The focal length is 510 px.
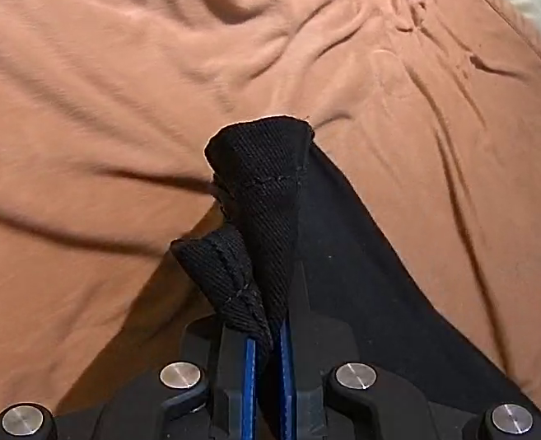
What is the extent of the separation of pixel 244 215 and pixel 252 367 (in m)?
0.037

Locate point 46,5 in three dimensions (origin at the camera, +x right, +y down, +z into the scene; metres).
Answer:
(-0.144, -0.132, 0.280)

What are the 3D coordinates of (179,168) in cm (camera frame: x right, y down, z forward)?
(-5.3, -2.9, 29.4)

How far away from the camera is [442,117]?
456 millimetres

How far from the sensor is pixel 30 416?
7.1 cm

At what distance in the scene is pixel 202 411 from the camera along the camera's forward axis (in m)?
0.081

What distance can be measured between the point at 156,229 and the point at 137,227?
0.036 ft

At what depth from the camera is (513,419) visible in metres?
0.071

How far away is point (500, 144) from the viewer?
50.7 centimetres

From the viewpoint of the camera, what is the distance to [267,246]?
110mm

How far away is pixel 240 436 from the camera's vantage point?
3.01 inches

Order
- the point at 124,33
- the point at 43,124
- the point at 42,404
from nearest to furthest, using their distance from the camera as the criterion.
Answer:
the point at 42,404 → the point at 43,124 → the point at 124,33

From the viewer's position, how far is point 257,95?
0.357 m

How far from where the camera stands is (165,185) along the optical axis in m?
0.286

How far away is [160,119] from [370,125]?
17.8 centimetres

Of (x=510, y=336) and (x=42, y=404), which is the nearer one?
(x=42, y=404)

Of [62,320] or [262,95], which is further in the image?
[262,95]

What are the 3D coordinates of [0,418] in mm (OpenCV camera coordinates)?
(-43, 34, 70)

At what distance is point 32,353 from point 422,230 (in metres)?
0.292

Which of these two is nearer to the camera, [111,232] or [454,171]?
[111,232]

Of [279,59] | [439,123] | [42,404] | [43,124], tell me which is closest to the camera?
[42,404]

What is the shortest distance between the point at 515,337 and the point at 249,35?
33.5cm

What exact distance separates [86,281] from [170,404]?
0.174 meters
